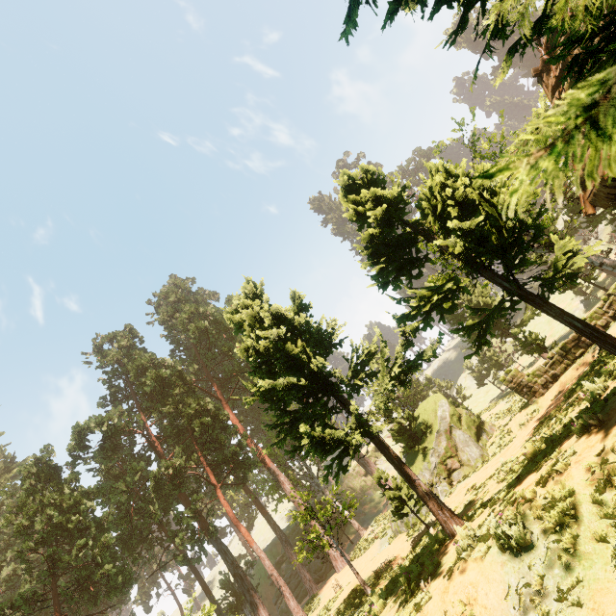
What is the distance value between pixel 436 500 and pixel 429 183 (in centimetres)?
863

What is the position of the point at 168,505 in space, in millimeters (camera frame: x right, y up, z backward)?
(-12820, -18232, -28391)

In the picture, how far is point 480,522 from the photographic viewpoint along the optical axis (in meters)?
6.79

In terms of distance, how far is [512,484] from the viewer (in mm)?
7766

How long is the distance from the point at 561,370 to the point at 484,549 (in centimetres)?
1690

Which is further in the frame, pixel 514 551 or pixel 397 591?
pixel 397 591

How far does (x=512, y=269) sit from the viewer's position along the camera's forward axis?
22.7 feet

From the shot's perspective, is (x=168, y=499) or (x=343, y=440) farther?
(x=168, y=499)

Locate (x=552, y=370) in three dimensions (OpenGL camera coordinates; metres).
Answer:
(14.46, -3.67, -18.19)

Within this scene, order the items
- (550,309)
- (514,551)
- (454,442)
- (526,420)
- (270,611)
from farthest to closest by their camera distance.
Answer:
(270,611), (454,442), (526,420), (550,309), (514,551)

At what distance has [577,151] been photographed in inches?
25.9

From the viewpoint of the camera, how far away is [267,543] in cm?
6494

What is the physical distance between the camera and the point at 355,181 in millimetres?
9258

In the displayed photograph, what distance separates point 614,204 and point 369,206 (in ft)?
26.9

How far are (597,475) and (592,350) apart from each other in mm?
15834

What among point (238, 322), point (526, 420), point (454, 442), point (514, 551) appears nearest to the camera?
point (514, 551)

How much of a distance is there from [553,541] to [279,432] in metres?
7.63

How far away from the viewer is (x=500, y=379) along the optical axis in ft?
65.1

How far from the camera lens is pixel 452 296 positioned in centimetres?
812

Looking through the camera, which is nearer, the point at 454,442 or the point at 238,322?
the point at 238,322

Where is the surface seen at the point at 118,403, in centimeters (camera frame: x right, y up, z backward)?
(-2190, -1109, -3566)

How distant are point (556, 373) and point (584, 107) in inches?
894

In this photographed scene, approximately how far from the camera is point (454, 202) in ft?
21.3
